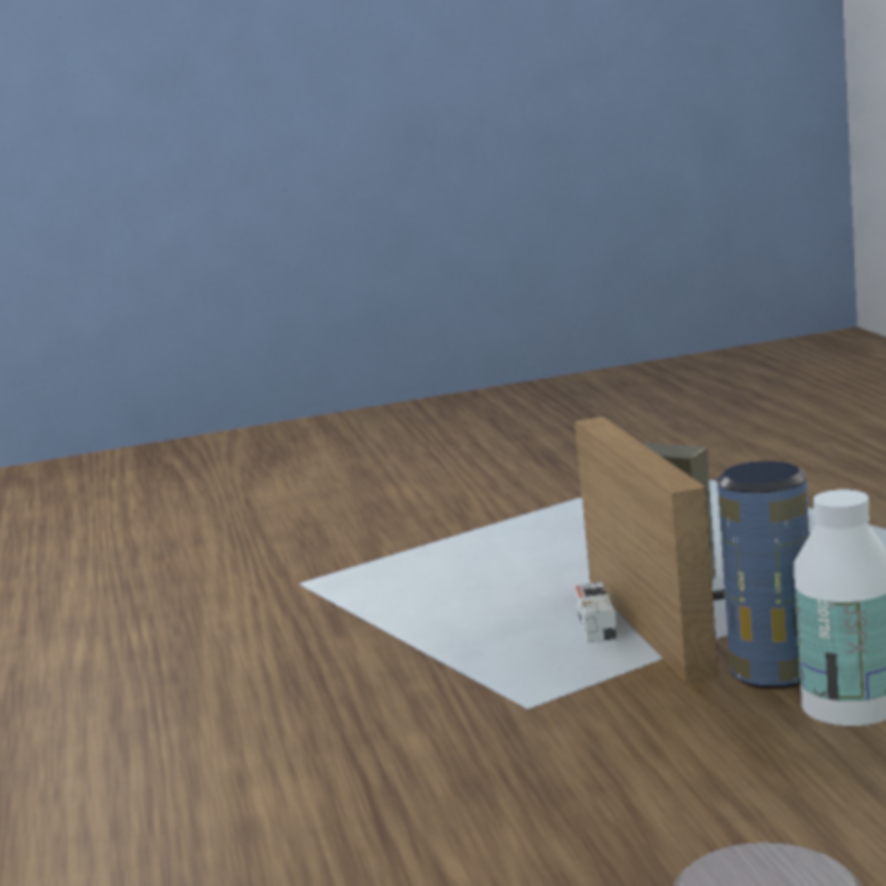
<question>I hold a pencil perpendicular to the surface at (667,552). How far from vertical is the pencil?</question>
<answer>Roughly 90°.</answer>
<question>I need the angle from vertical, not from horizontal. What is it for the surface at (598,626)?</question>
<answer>Roughly 0°.</answer>
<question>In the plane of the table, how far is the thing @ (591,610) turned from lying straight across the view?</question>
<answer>Roughly 87°.</answer>
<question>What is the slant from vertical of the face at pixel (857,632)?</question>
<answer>Roughly 0°.</answer>
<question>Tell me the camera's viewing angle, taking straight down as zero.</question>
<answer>Roughly 75°.</answer>
